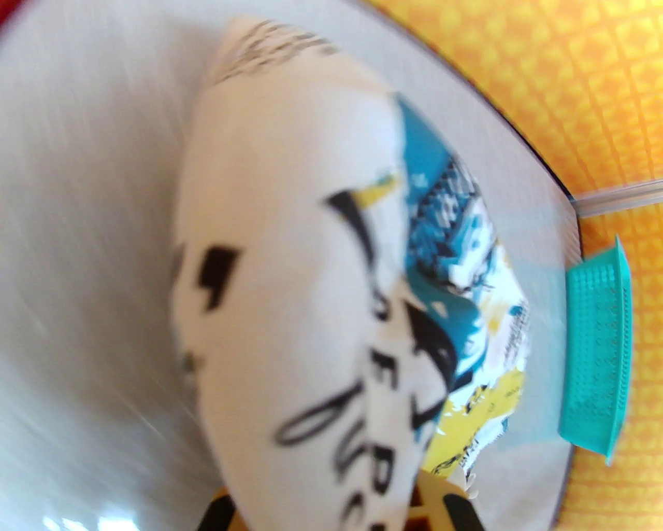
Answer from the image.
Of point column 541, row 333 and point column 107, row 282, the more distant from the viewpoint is point column 541, row 333.
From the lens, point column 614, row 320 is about 35.2 centimeters away.
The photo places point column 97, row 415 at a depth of 10.8 centimeters.
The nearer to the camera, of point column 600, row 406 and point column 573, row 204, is point column 600, row 406.
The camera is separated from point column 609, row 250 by 37.7 centimeters.
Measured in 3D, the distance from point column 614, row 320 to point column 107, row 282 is 54.5 centimeters.
